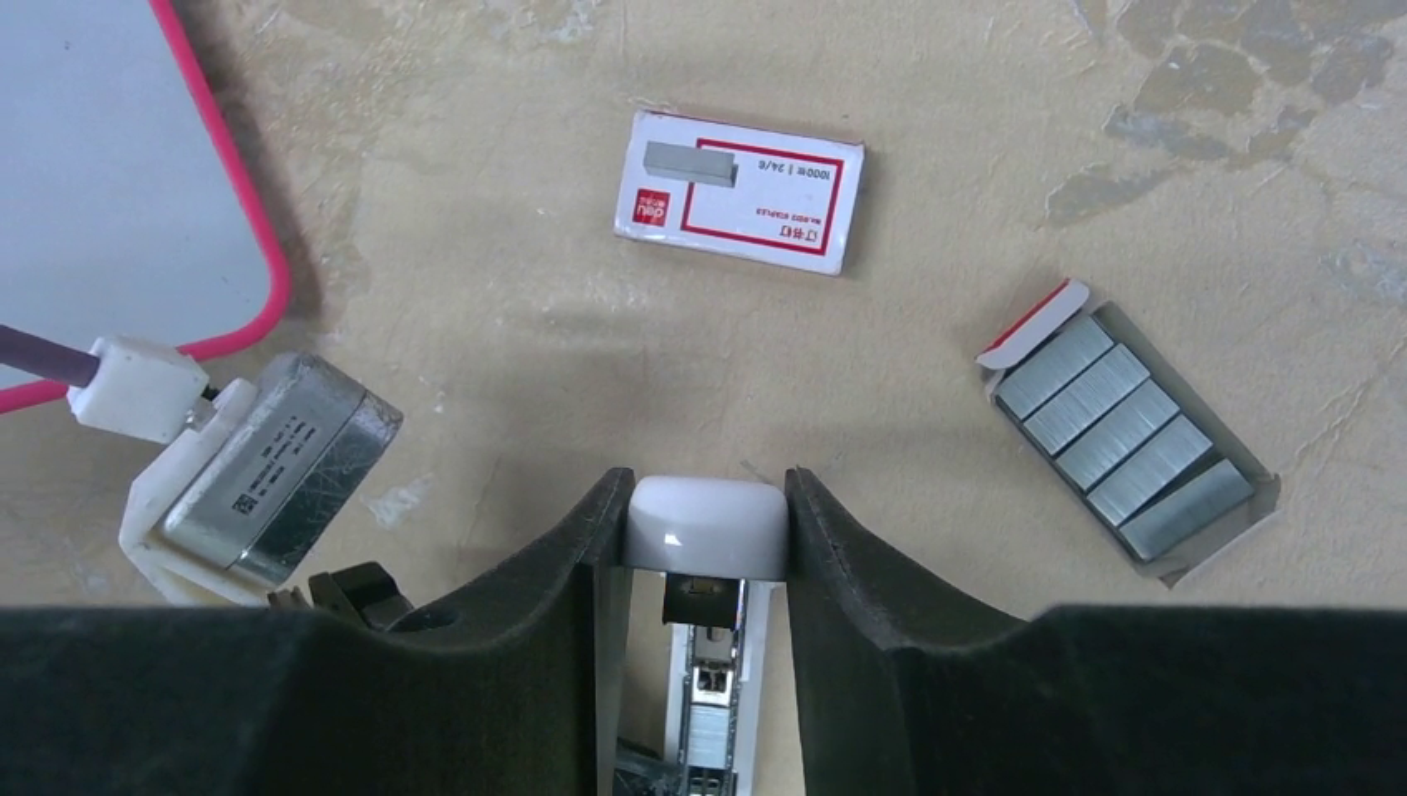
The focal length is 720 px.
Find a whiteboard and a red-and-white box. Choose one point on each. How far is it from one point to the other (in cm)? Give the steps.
Whiteboard: pixel (138, 244), depth ≈ 21.8 cm
Red-and-white box: pixel (769, 219), depth ≈ 20.6 cm
Difference in the image plane ≈ 19.2 cm
Depth difference = 21.8 − 20.6 = 1.2 cm
Straight-line distance = √(difference in the image plane² + depth difference²) = √(19.2² + 1.2²) = 19.2 cm
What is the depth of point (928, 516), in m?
0.222
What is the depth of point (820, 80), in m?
0.214
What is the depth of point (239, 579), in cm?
13.3
